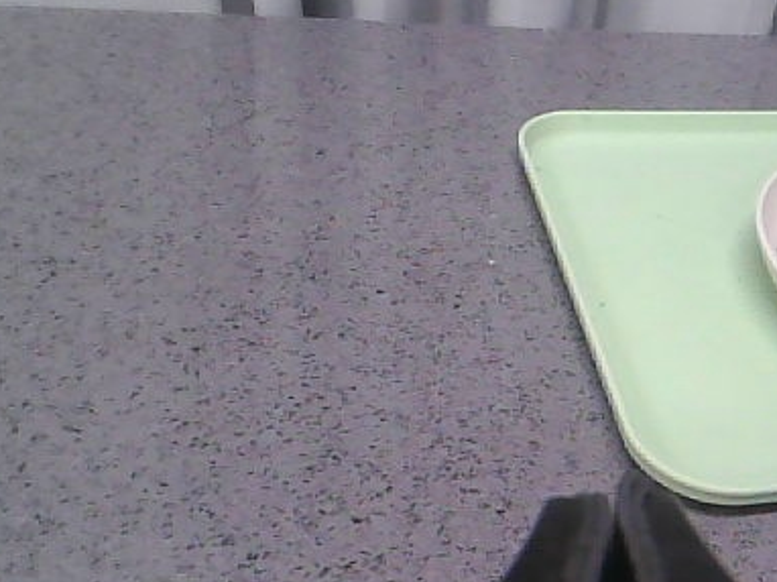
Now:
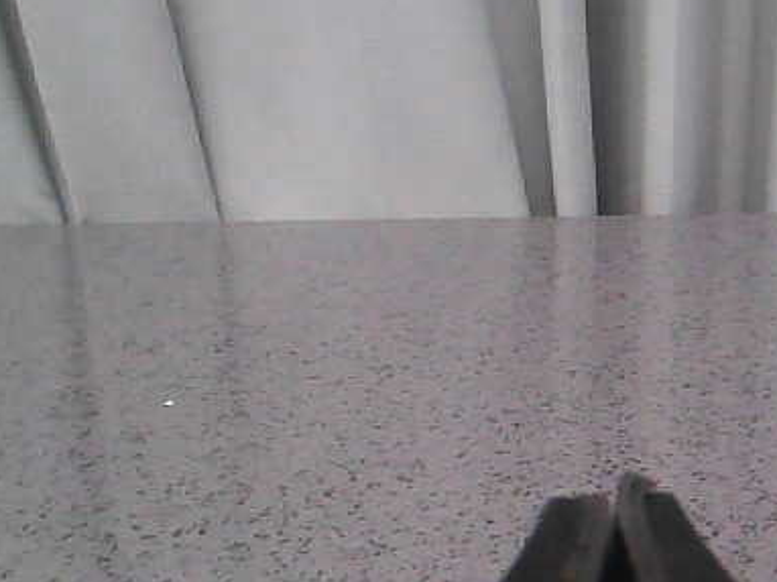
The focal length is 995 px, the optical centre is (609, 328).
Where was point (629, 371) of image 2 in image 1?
[321, 270]
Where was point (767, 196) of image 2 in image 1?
[490, 2]
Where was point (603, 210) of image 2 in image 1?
[307, 8]
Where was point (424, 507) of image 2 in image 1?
[94, 467]
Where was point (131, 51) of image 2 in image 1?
out of view
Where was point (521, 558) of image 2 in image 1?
on the gripper
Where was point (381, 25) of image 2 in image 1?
out of view
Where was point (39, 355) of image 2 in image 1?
out of view
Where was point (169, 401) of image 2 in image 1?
out of view
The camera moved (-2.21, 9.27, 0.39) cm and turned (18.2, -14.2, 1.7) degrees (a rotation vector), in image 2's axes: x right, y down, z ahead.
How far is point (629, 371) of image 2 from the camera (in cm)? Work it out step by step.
Same point in image 1: (321, 270)
Lens distortion: small
Corrected for the turn = (321, 270) rotated by (-18.2, 14.2, -1.7) degrees = (575, 595)
Disparity in y = 595 − 371 = 224 px
Pixels from centre = 595 − 328 = 267 px
Depth = (focal length × move down − pixels from centre × move ahead) ÷ disparity = (995 × 9.27 − 267 × 0.39) ÷ 224 = (9223.65 − 104.13) ÷ 224 = 9119.52 ÷ 224 = 40.7 cm
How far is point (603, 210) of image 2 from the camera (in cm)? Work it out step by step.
Same point in image 1: (307, 8)
Lens distortion: small
Corrected for the turn = (307, 8) rotated by (-18.2, 14.2, -1.7) degrees = (568, 347)
Disparity in y = 347 − 210 = 137 px
Pixels from centre = 347 − 328 = 19 px
Depth = (focal length × move down − pixels from centre × move ahead) ÷ disparity = (995 × 9.27 − 19 × 0.39) ÷ 137 = (9223.65 − 7.41) ÷ 137 = 9216.24 ÷ 137 = 67.3 cm
